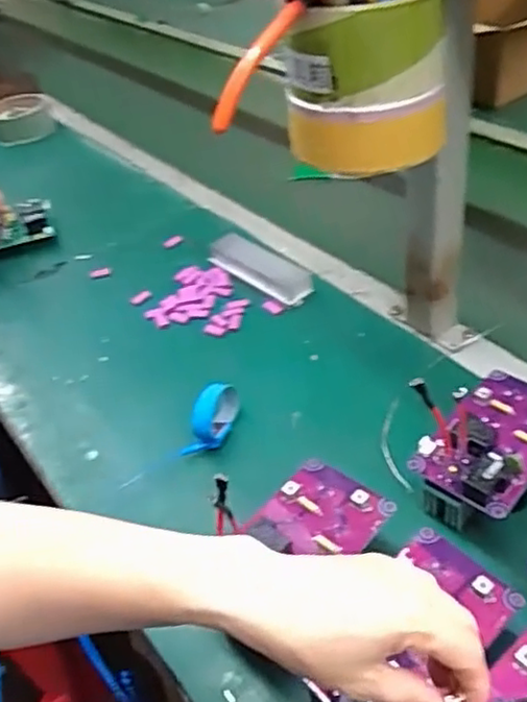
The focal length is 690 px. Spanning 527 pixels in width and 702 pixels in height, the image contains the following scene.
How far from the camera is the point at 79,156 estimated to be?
3.827 ft

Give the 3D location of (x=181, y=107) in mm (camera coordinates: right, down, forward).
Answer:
(-154, -457, 1284)

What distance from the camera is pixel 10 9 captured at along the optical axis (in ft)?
6.443

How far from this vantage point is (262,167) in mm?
1293

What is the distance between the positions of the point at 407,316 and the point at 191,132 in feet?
2.339

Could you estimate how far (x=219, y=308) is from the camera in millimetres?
812

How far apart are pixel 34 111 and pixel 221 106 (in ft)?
3.148

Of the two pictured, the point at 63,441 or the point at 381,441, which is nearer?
the point at 381,441

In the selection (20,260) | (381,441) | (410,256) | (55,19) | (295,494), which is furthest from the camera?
(55,19)

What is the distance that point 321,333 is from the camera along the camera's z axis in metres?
0.757

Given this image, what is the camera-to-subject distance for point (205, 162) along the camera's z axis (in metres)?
1.307

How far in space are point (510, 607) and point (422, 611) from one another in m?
0.189

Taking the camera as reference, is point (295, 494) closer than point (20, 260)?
Yes

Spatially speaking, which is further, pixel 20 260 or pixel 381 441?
pixel 20 260

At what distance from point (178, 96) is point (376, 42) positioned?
34.66 inches

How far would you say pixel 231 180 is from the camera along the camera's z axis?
1.326 meters

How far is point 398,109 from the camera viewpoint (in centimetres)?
49.6

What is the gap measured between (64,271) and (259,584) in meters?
0.699

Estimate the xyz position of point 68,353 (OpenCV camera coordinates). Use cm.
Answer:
(-22.0, 0.2, 78.7)

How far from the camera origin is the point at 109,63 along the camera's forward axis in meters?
1.521

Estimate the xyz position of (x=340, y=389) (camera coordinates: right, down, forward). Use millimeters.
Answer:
(78, 39, 695)

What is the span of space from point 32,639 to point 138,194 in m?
0.818

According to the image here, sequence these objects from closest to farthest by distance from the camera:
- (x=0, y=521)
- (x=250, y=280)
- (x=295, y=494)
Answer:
(x=0, y=521) → (x=295, y=494) → (x=250, y=280)
